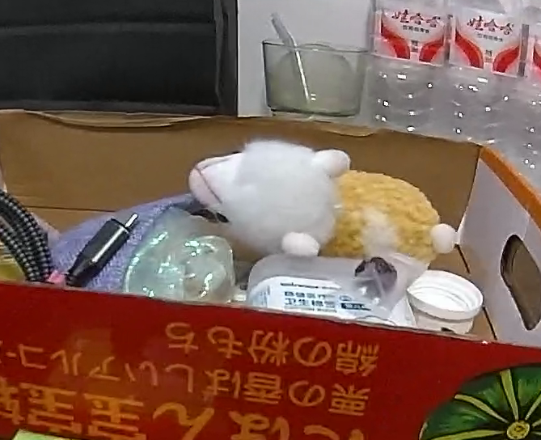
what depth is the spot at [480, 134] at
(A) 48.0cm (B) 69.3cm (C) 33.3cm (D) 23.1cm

A

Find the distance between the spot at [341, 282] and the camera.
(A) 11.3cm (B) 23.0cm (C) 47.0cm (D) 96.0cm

B

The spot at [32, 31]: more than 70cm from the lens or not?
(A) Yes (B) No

B

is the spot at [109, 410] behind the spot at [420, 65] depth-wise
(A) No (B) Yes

A

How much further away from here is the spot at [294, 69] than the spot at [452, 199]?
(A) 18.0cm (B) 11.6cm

B

